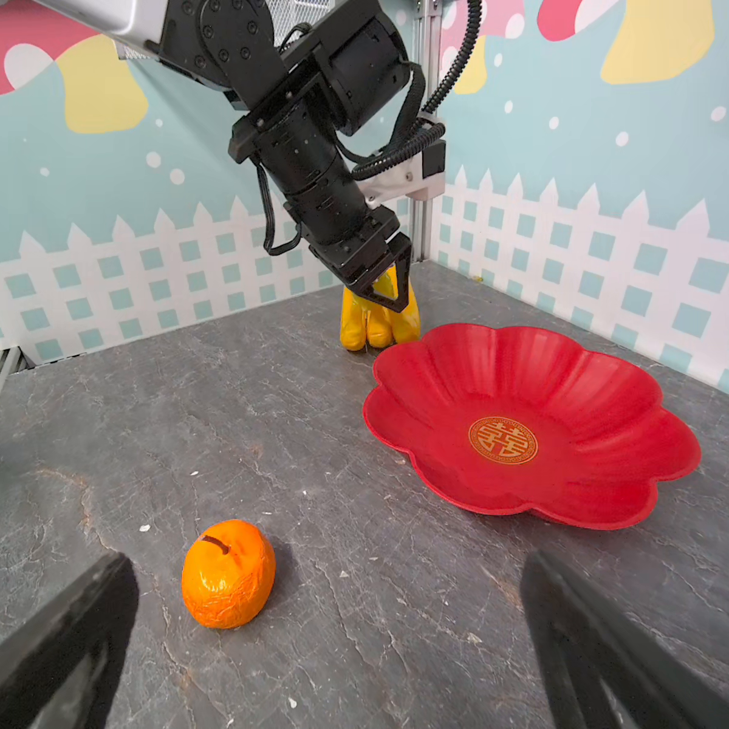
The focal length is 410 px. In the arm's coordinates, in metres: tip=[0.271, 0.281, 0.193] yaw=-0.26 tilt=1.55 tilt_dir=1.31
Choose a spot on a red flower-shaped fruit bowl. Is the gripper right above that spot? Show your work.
Red flower-shaped fruit bowl: pixel (530, 423)
Spot straight below the gripper: below the picture
Gap right in the picture ≈ 0.191 m
Gap up in the picture ≈ 0.255 m
Picture right, in the arm's axes = (cos(yaw), sin(yaw)) = (cos(-0.26), sin(-0.26)) = (0.966, -0.257)
Picture up, in the arm's axes = (-sin(yaw), cos(yaw)) = (0.257, 0.966)
Move = gap right × picture right + gap up × picture up = 0.191 × (0.966, -0.257) + 0.255 × (0.257, 0.966) = (0.250, 0.197) m
New position = tip + move = (0.271, 0.281) + (0.250, 0.197) = (0.521, 0.478) m
Distance to move = √(0.250² + 0.197²) = 0.318 m
Lined up (within 0.02 m)? 0.318 ≥ 0.02, so no
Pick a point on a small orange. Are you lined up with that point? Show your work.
Small orange: pixel (226, 581)
Spot straight below the gripper: below the picture
Gap right in the picture ≈ -0.069 m
Gap up in the picture ≈ 0.099 m
Picture right, in the arm's axes = (cos(yaw), sin(yaw)) = (cos(-0.26), sin(-0.26)) = (0.966, -0.257)
Picture up, in the arm's axes = (-sin(yaw), cos(yaw)) = (0.257, 0.966)
Move = gap right × picture right + gap up × picture up = -0.069 × (0.966, -0.257) + 0.099 × (0.257, 0.966) = (-0.041, 0.113) m
New position = tip + move = (0.271, 0.281) + (-0.041, 0.113) = (0.230, 0.394) m
Distance to move = √((-0.041)² + 0.113²) = 0.120 m
Lined up (within 0.02 m)? 0.120 ≥ 0.02, so no
